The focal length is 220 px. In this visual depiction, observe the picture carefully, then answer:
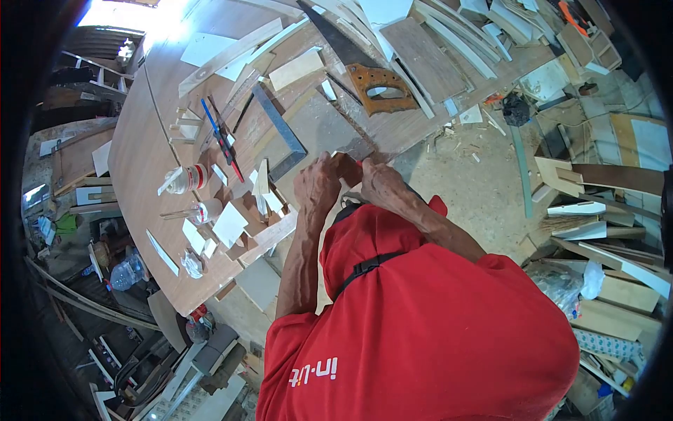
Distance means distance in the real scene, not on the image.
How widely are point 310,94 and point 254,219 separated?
36.0 cm

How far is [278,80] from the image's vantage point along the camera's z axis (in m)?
0.441

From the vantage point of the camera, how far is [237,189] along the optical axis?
1.846 ft

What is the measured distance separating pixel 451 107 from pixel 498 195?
1062 millimetres

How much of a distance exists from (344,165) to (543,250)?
5.812 feet

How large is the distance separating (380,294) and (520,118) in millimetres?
1377

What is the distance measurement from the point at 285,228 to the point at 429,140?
954 mm

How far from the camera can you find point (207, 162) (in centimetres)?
55.8

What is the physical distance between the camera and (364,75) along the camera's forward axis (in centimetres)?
39.6

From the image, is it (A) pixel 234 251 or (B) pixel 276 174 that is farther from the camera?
(A) pixel 234 251

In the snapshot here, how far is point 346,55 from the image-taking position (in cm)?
39.3

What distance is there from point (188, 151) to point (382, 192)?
0.659 metres

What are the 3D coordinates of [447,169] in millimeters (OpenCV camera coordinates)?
(586, -283, 1153)

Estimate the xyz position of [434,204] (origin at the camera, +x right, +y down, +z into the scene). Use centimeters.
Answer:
(22.7, -3.6, 53.6)

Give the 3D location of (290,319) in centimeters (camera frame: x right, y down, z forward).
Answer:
(-10.0, 17.5, 33.2)

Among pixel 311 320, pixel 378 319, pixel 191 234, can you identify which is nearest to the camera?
pixel 378 319

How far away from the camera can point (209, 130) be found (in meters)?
0.524

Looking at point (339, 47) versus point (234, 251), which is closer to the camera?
point (339, 47)

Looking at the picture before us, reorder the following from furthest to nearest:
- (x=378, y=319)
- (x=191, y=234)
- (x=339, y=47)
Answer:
1. (x=191, y=234)
2. (x=339, y=47)
3. (x=378, y=319)

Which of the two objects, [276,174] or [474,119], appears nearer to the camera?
[276,174]

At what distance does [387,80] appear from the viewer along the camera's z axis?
395 millimetres

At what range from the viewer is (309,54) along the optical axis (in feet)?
1.345

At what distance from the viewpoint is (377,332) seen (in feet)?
0.655
